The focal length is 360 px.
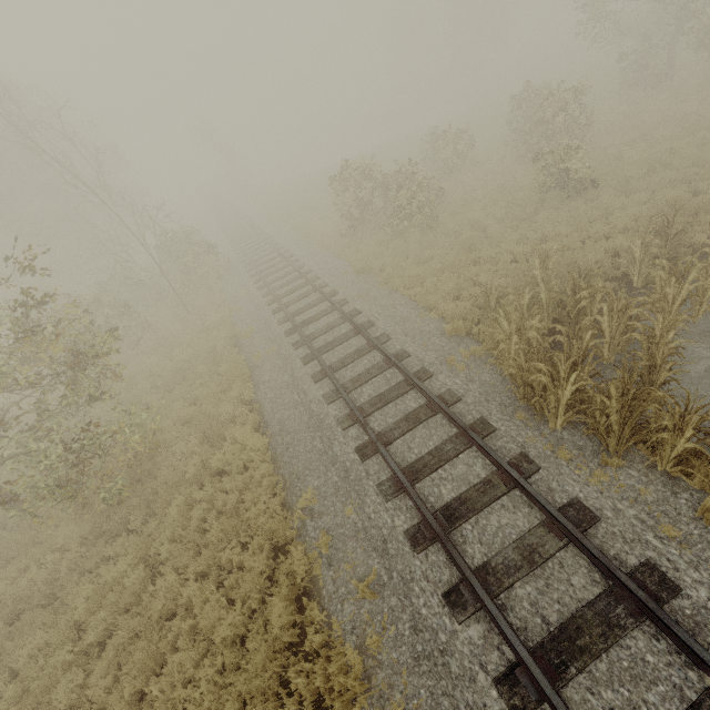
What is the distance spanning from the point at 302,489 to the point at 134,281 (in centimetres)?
1778

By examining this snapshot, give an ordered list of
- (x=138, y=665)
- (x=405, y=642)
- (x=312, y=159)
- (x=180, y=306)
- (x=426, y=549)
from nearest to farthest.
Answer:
(x=405, y=642) < (x=426, y=549) < (x=138, y=665) < (x=180, y=306) < (x=312, y=159)

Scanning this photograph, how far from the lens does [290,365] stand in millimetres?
10875

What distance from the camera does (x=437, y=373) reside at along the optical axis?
842 cm

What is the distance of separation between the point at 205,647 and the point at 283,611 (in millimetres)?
1519

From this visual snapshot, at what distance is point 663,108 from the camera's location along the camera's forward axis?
16.9 m

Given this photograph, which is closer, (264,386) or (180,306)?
(264,386)

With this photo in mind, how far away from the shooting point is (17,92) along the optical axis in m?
24.3

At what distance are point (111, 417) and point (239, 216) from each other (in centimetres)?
2315

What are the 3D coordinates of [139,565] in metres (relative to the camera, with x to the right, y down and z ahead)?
(-4.84, 4.72, 7.97)

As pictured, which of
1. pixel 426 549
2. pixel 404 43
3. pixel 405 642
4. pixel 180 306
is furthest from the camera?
pixel 404 43

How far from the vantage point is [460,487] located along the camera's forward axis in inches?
241

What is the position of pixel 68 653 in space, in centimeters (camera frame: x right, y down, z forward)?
(-536, 559, 663)

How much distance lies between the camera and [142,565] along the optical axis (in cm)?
757

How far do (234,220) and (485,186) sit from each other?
2143cm

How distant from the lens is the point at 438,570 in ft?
17.4

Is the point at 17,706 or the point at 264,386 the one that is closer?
the point at 17,706

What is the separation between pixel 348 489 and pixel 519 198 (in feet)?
46.0

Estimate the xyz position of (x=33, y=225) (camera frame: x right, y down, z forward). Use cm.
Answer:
(-1934, -778, 2138)

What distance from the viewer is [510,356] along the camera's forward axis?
749 cm

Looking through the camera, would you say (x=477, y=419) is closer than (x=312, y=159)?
Yes
